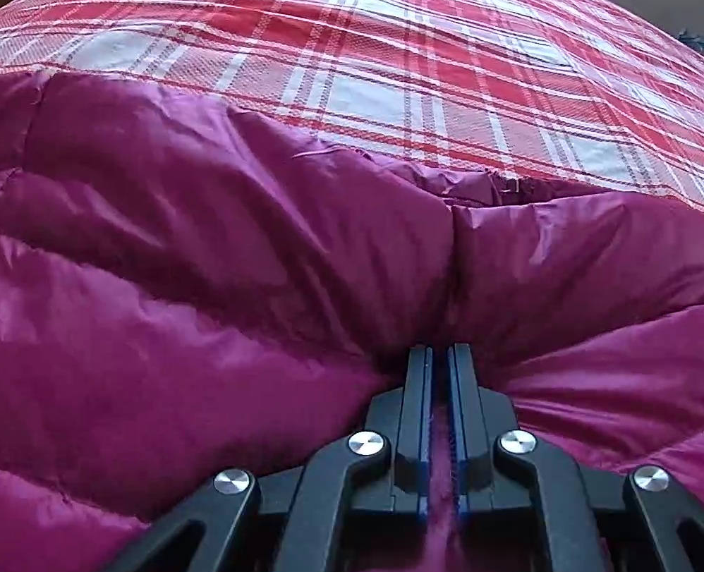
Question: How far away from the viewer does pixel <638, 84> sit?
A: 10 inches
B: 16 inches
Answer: B

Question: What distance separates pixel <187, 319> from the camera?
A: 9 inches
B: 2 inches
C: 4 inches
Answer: C

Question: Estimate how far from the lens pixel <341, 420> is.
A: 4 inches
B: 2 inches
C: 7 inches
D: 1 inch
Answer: A

